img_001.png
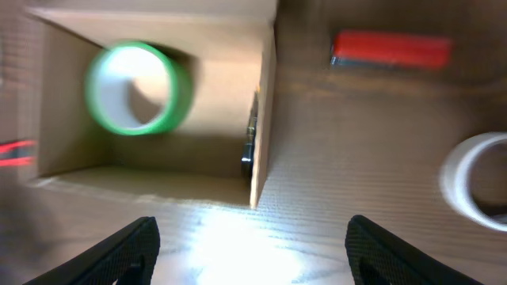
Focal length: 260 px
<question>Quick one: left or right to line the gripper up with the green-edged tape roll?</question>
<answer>Left</answer>
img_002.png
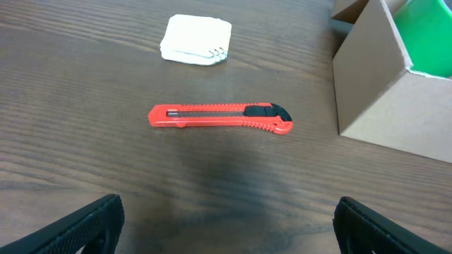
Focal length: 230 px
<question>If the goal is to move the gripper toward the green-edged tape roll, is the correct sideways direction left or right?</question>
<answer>Right</answer>
